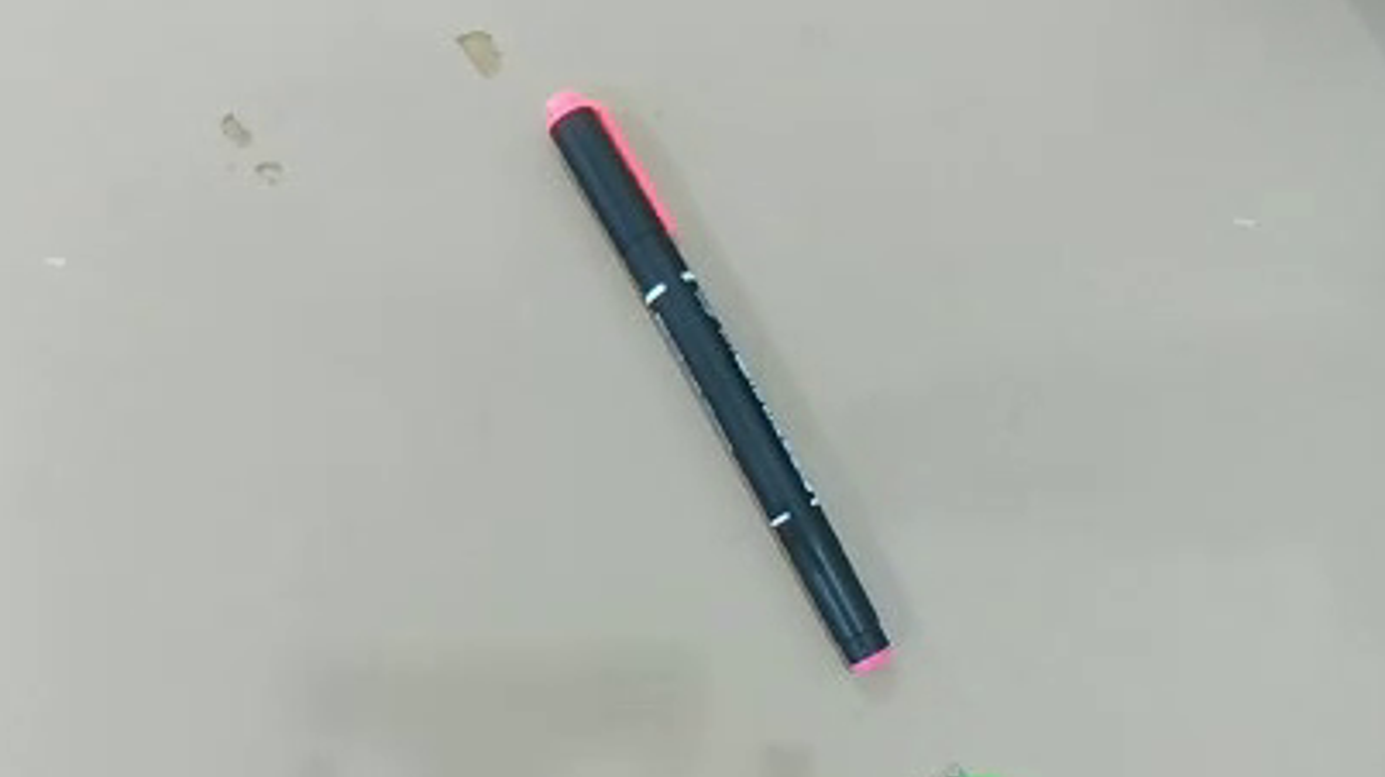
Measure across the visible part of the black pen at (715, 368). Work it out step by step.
Real size ≈ 13.6 cm
Opposite edges: (563, 95), (880, 662)
Apparent size = √((880 − 563)² + (662 − 95)²) = 650 px
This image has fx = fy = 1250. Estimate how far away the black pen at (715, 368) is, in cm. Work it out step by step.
Distance = focal length × real size / apparent size = 1250 × 13.6 / 650 = 26.2 cm
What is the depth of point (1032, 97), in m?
0.247
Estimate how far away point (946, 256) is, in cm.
24.7
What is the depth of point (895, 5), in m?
0.254
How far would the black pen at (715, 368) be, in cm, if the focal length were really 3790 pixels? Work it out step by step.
Distance = focal length × real size / apparent size = 3790 × 13.6 / 650 = 79.3 cm
